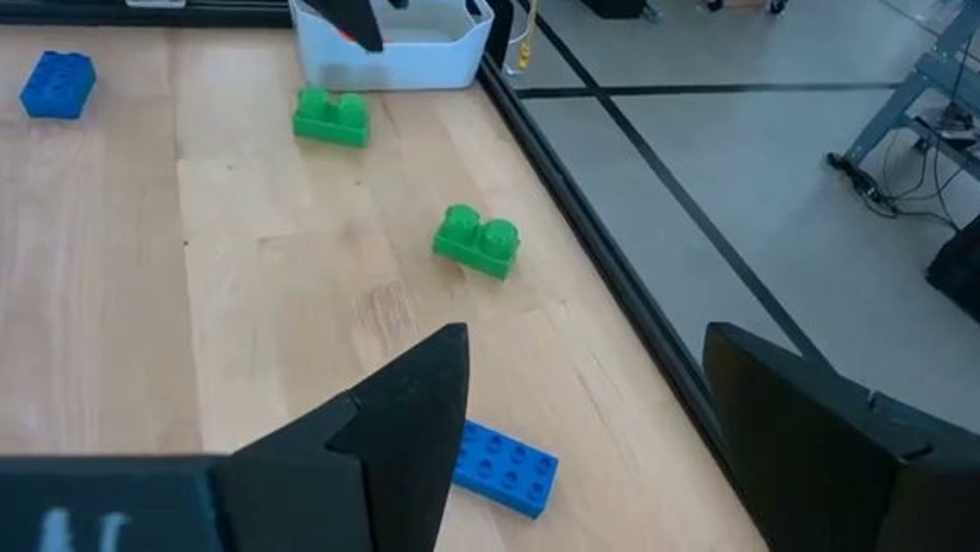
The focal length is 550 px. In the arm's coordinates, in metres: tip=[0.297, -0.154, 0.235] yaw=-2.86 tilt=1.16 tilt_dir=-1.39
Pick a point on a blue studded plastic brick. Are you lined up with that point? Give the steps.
Blue studded plastic brick: at (506, 469)
Where the gripper would land, going straight down: below the image
Error right in the image ≈ 0.025 m
Error up in the image ≈ 0.069 m
Image right, in the arm's axes = (cos(yaw), sin(yaw)) = (cos(-2.86), sin(-2.86)) = (-0.961, -0.278)
Image up, in the arm's axes = (-sin(yaw), cos(yaw)) = (0.278, -0.961)
Move = error right × image right + error up × image up = 0.025 × (-0.961, -0.278) + 0.069 × (0.278, -0.961) = (-0.005, -0.073) m
Goal = tip + move = (0.297, -0.154) + (-0.005, -0.073) = (0.292, -0.227) m
Length of the move = √((-0.005)² + (-0.073)²) = 0.073 m
Lined up (within 0.02 m)? 0.073 ≥ 0.02, so no
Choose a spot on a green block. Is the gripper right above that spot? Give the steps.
Green block: at (481, 244)
Where the gripper would land, going straight down: below the image
Error right in the image ≈ -0.004 m
Error up in the image ≈ 0.238 m
Image right, in the arm's axes = (cos(yaw), sin(yaw)) = (cos(-2.86), sin(-2.86)) = (-0.961, -0.278)
Image up, in the arm's axes = (-sin(yaw), cos(yaw)) = (0.278, -0.961)
Move = error right × image right + error up × image up = -0.004 × (-0.961, -0.278) + 0.238 × (0.278, -0.961) = (0.070, -0.228) m
Goal = tip + move = (0.297, -0.154) + (0.070, -0.228) = (0.367, -0.382) m
Length of the move = √(0.070² + (-0.228)²) = 0.239 m
Lined up (within 0.02 m)? 0.239 ≥ 0.02, so no
